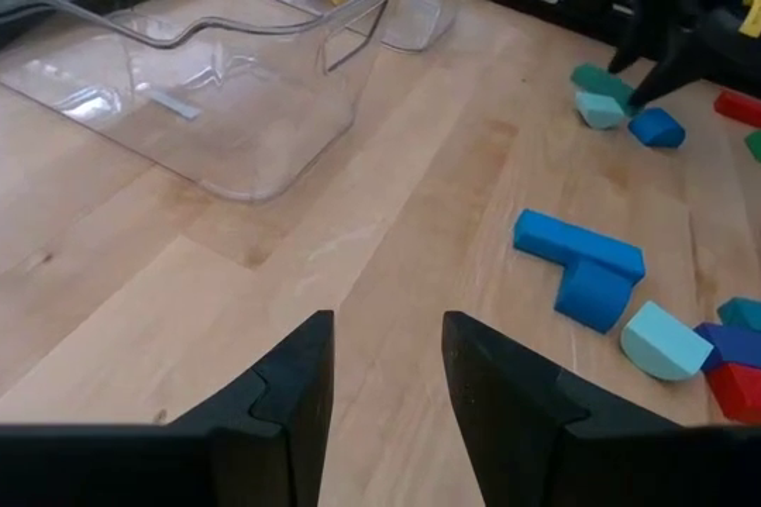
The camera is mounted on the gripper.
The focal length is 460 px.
[request] How far ahead of the fingertips, in the direction they point, is the teal block at (667, 349) in m? Digits only.
[reply] 0.100
[request] How far ahead of the fingertips, in the direction they point, is the blue block at (554, 240) in m? Digits only.
[reply] 0.162
[request] Are you pointing at the blue block at (554, 240) closely enough that the miss is under 0.05 meters? Reply YES or NO.
[reply] NO.
[request] Is the teal block at (667, 349) leftward or rightward of the gripper?
[reply] right
[request] Looking through the wrist camera, do I go up or down to face the teal block at (667, 349) head-on?
[reply] down
